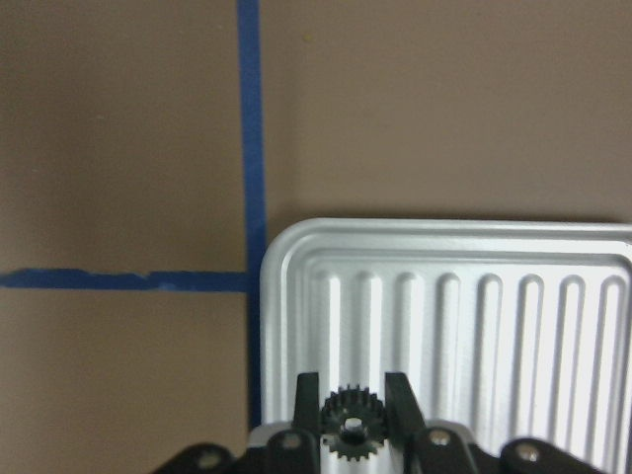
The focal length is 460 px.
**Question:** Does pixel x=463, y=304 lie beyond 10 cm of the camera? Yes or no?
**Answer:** Yes.

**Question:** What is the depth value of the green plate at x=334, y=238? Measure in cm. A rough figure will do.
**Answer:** I can't answer that: there isn't a green plate in the photo.

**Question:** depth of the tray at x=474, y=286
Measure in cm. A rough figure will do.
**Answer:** The tray at x=474, y=286 appears at a camera distance of 26 cm.

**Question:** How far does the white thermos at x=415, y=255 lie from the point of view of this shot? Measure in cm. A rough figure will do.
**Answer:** I can't spot any white thermos.

